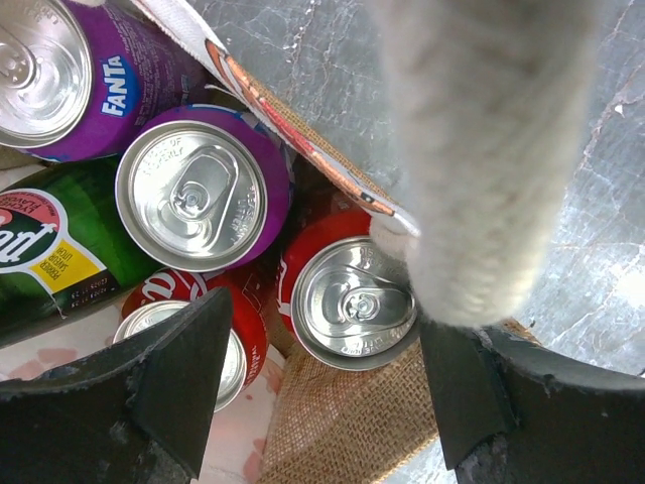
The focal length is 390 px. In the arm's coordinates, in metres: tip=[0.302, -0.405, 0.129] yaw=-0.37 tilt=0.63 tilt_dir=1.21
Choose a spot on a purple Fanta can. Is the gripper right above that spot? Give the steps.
Purple Fanta can: pixel (197, 192)
Where the gripper would land: (322, 292)
Offset right in the picture ~ -0.045 m
Offset up in the picture ~ 0.037 m
Picture right, in the arm's axes = (cos(yaw), sin(yaw)) = (cos(-0.37), sin(-0.37)) = (0.932, -0.362)
Picture up, in the arm's axes = (-sin(yaw), cos(yaw)) = (0.362, 0.932)
Move = offset right * picture right + offset up * picture up = -0.045 * (0.932, -0.362) + 0.037 * (0.362, 0.932) = (-0.029, 0.051) m
New position = tip + move = (0.302, -0.405) + (-0.029, 0.051) = (0.273, -0.354) m
Distance to move = sqrt((-0.029)**2 + 0.051**2) = 0.059 m
Lined up (within 0.02 m)? 0.059 >= 0.02, so no
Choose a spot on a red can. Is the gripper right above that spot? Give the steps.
Red can: pixel (353, 300)
Where the gripper would land: (322, 292)
Offset right in the picture ~ 0.012 m
Offset up in the picture ~ -0.003 m
Picture right, in the arm's axes = (cos(yaw), sin(yaw)) = (cos(-0.37), sin(-0.37)) = (0.932, -0.362)
Picture up, in the arm's axes = (-sin(yaw), cos(yaw)) = (0.362, 0.932)
Move = offset right * picture right + offset up * picture up = 0.012 * (0.932, -0.362) + (-0.003) * (0.362, 0.932) = (0.010, -0.007) m
New position = tip + move = (0.302, -0.405) + (0.010, -0.007) = (0.312, -0.412) m
Distance to move = sqrt(0.010**2 + (-0.007)**2) = 0.012 m
Lined up (within 0.02 m)? 0.012 < 0.02, so yes
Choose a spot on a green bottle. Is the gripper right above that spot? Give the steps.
Green bottle: pixel (50, 252)
Where the gripper would land: (322, 292)
Offset right in the picture ~ -0.098 m
Offset up in the picture ~ 0.018 m
Picture right, in the arm's axes = (cos(yaw), sin(yaw)) = (cos(-0.37), sin(-0.37)) = (0.932, -0.362)
Picture up, in the arm's axes = (-sin(yaw), cos(yaw)) = (0.362, 0.932)
Move = offset right * picture right + offset up * picture up = -0.098 * (0.932, -0.362) + 0.018 * (0.362, 0.932) = (-0.085, 0.052) m
New position = tip + move = (0.302, -0.405) + (-0.085, 0.052) = (0.217, -0.353) m
Distance to move = sqrt((-0.085)**2 + 0.052**2) = 0.100 m
Lined up (within 0.02 m)? 0.100 >= 0.02, so no
